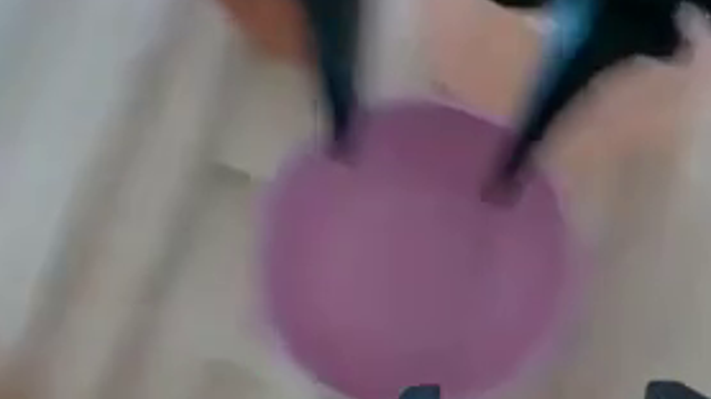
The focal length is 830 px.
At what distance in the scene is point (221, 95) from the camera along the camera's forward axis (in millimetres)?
484

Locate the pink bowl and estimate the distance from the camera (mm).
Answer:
(407,254), 442 mm

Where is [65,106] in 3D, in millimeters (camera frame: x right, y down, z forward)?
(-160, -50, 488)

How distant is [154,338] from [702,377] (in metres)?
0.30

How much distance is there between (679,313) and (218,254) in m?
0.25

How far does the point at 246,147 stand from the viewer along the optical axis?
18.72 inches

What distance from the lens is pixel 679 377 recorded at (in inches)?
16.78

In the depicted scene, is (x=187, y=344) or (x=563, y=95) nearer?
(x=563, y=95)

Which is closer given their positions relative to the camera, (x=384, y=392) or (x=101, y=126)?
(x=384, y=392)

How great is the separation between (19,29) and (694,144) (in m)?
0.39

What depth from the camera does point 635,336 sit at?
433mm

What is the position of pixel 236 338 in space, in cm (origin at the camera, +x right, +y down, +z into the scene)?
(-6.3, 7.5, 44.8)

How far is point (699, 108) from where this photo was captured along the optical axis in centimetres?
46.4

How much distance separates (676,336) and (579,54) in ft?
0.88

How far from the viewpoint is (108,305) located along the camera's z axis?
1.500 feet

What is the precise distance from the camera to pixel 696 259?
0.44 m

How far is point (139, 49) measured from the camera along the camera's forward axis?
494 mm
